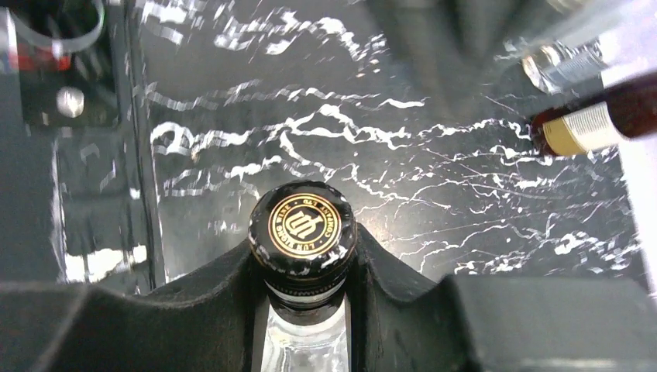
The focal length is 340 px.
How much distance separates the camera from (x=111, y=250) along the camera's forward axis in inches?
11.40

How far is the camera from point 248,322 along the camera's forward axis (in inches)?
3.55

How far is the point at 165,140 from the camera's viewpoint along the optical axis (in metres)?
0.32

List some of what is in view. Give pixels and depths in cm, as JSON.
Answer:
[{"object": "wine bottle", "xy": [302, 225], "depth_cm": 9.3}]

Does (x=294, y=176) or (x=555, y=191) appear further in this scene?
(x=555, y=191)

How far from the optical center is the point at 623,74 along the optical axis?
0.57 meters

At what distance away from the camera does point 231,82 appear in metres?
0.35

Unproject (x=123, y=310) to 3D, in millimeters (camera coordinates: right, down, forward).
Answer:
(-24, 14, 39)

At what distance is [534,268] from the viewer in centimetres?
45.6

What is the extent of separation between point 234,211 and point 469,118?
32.9 centimetres

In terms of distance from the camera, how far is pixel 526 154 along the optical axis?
482mm

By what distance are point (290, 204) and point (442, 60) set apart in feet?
1.40

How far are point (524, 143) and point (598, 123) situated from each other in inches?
3.65

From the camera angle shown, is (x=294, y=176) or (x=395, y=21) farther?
(x=395, y=21)

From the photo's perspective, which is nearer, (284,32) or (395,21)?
(284,32)

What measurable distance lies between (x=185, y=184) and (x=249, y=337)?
25.7 centimetres

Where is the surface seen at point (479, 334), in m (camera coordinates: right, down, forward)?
(0.014, 0.014, 0.032)

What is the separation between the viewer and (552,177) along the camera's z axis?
0.49m
